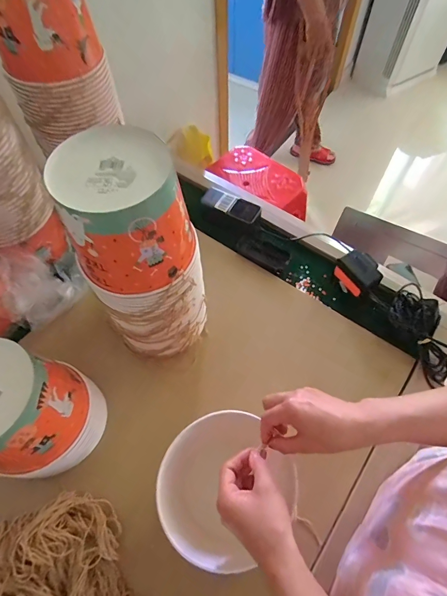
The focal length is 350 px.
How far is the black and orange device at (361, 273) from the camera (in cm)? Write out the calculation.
Endpoints: (342, 256), (372, 289)
Physical size ≈ 8.5 cm
Size in the image = √((372 − 342)² + (289 − 256)²) = 45 px
Depth = focal length × physical size / size in the image = 350 × 8.5 / 45 = 66.1 cm
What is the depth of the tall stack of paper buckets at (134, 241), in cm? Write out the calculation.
Endpoints: (90, 127), (183, 350)
Physical size ≈ 34.5 cm
Size in the image = √((183 − 90)² + (350 − 127)²) = 242 px
Depth = focal length × physical size / size in the image = 350 × 34.5 / 242 = 49.9 cm
